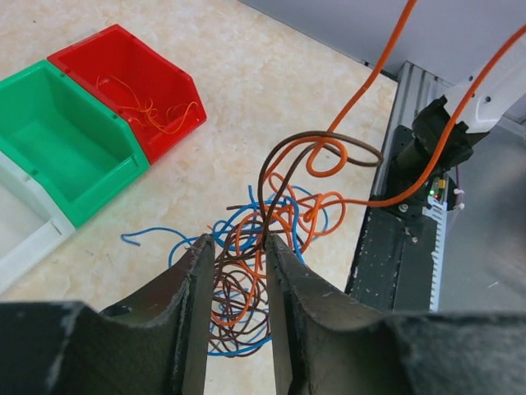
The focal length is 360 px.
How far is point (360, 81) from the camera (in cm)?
71.1
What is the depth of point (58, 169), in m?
0.458
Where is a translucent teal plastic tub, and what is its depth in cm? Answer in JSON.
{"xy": [40, 118], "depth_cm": 48.4}
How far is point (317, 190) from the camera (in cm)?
54.6
